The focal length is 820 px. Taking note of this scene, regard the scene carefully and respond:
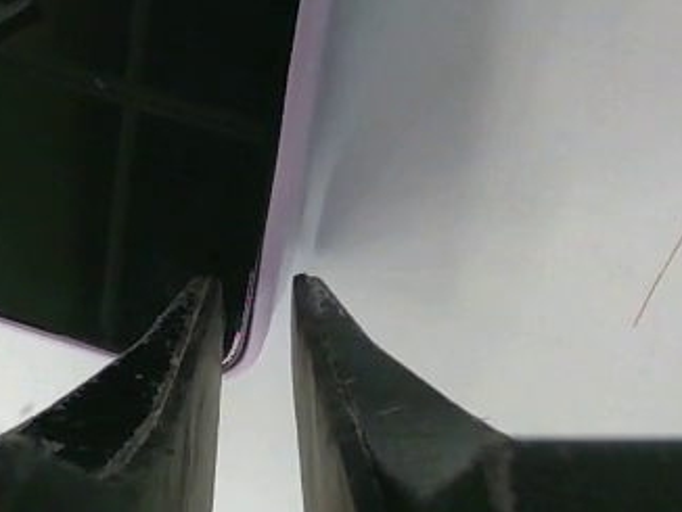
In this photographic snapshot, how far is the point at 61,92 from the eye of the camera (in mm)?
141

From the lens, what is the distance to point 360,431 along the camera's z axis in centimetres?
8.1

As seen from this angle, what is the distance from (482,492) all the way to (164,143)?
116 mm

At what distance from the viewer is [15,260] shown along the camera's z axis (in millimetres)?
164

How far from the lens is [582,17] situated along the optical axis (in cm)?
12.9

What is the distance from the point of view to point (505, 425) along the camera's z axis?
0.565 ft

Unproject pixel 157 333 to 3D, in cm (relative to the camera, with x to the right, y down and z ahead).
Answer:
(-2.6, 1.0, 11.2)

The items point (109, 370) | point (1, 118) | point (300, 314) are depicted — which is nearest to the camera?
point (109, 370)

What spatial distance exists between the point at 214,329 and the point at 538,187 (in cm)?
6.2

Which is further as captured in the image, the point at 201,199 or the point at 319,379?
the point at 201,199

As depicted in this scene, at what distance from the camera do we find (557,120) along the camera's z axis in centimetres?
13.8

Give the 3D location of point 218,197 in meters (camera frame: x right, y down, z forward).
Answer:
(-0.023, -0.011, 0.148)

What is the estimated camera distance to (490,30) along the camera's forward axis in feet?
0.434

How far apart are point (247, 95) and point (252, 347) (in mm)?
53

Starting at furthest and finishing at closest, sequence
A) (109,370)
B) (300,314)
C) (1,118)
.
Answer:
(1,118), (300,314), (109,370)

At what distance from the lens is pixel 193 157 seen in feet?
0.473

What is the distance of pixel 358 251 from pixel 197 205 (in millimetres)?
32

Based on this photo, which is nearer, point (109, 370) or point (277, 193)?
point (109, 370)

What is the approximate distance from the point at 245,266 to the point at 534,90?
0.060 metres

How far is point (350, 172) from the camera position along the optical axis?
0.149 meters

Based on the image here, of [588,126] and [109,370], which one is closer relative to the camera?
[109,370]

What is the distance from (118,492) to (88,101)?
105mm

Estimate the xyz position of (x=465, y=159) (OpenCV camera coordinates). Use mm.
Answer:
(21, -17, 144)
